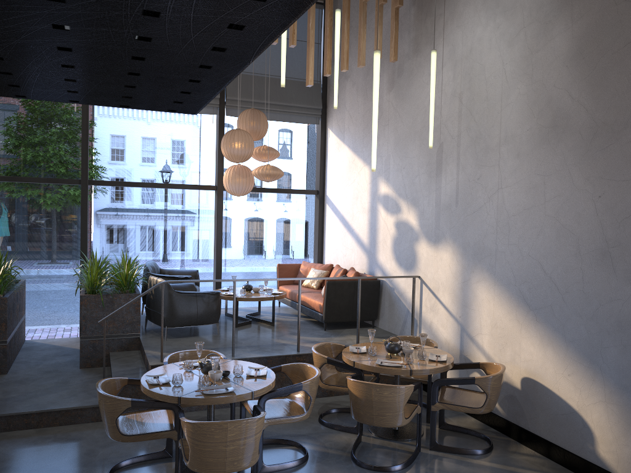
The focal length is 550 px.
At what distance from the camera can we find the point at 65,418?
5.33 m

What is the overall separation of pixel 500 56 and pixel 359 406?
370cm

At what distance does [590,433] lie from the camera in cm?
449

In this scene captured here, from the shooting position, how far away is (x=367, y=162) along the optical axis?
26.9ft

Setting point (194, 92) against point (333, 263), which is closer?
point (194, 92)

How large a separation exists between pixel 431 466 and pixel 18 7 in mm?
4830

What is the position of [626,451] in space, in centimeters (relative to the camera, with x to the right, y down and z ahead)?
(238, 164, 417)

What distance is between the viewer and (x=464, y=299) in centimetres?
602

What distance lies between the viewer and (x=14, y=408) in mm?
5263

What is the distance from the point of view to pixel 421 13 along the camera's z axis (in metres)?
6.89

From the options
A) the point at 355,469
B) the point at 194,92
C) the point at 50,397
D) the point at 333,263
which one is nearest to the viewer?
the point at 194,92

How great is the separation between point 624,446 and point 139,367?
4.75 metres

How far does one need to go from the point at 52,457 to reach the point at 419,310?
4.28 meters

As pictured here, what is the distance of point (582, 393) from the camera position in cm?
457

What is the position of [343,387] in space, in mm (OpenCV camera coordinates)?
(275, 1484, 5362)

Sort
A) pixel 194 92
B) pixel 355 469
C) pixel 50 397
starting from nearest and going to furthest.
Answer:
pixel 194 92 < pixel 355 469 < pixel 50 397

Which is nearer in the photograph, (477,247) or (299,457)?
(299,457)

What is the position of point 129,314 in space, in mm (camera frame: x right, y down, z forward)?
(-2329, 974, 6829)

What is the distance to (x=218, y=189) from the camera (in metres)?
9.01

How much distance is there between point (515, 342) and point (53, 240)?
67.2ft

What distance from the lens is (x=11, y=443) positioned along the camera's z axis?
489cm

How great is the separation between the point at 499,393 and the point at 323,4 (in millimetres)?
7373

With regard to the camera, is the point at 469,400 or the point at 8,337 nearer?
the point at 469,400
